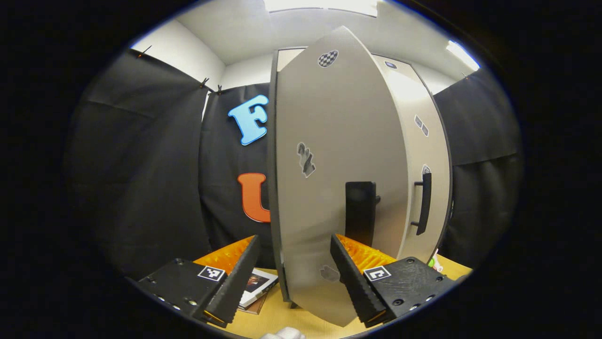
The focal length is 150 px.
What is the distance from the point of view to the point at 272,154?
310 mm

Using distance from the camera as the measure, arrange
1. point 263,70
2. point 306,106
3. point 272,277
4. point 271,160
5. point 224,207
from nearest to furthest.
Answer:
point 306,106 → point 271,160 → point 272,277 → point 224,207 → point 263,70

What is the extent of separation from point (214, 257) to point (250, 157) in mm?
789

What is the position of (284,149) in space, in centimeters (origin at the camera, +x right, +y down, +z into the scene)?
(-3.2, -4.4, 28.9)

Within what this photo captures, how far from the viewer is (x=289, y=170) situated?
27.3 cm

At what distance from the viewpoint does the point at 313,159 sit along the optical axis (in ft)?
0.736

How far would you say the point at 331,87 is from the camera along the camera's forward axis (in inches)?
7.48

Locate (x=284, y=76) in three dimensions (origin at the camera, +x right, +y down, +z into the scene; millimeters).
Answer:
(-39, -263, 302)

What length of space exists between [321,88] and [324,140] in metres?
0.100

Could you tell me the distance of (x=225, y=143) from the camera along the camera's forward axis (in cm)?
81.7

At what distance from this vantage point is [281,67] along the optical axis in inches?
13.28

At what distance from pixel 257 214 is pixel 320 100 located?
749 millimetres

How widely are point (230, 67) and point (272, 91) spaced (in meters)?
1.747

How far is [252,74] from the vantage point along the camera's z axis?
1.218 meters

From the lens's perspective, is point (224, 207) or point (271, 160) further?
point (224, 207)

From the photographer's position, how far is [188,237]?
1.837 feet

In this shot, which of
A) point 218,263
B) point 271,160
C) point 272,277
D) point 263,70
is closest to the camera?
point 218,263

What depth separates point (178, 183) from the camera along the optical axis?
23.00 inches

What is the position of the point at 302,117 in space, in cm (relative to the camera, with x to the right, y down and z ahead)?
(0.3, -10.2, 24.6)

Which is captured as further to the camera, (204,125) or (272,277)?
(204,125)

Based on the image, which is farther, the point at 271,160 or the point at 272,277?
the point at 272,277

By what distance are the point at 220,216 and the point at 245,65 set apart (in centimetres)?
177.1

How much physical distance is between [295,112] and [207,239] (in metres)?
0.923
